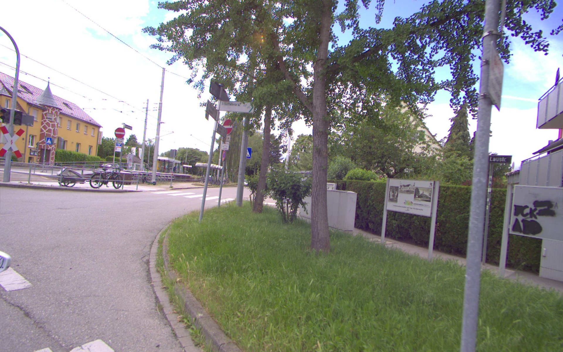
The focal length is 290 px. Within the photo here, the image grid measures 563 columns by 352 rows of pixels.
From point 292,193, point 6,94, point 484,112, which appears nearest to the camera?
point 484,112

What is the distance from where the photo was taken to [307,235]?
6.92 meters

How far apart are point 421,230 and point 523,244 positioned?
2.65 meters

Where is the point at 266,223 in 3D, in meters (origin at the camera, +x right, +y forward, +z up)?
(-0.42, 7.32, -0.97)

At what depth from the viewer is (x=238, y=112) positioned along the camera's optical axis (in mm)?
7092

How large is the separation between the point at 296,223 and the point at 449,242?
4.56m

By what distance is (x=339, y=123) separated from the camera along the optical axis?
6.62 metres

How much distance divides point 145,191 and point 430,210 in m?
16.8

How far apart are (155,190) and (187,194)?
220 centimetres

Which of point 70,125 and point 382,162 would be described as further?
point 70,125

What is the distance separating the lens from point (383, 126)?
7.41 m

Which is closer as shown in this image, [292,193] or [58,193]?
[292,193]

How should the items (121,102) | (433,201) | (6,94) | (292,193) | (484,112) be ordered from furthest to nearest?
1. (6,94)
2. (121,102)
3. (292,193)
4. (433,201)
5. (484,112)

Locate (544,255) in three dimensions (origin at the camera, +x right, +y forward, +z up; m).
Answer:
(5.96, 6.59, -1.56)

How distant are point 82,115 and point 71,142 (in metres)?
8.13

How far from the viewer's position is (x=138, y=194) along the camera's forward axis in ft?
52.1

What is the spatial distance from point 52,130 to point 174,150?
29.0 metres

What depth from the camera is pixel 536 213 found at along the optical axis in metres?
4.82

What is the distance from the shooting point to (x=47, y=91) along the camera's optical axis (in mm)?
40143

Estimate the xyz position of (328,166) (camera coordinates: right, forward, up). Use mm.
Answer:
(892, 5607, 328)

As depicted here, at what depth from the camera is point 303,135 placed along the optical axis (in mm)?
68380

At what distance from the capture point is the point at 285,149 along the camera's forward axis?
43.0ft

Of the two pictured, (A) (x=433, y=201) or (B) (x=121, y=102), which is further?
(B) (x=121, y=102)
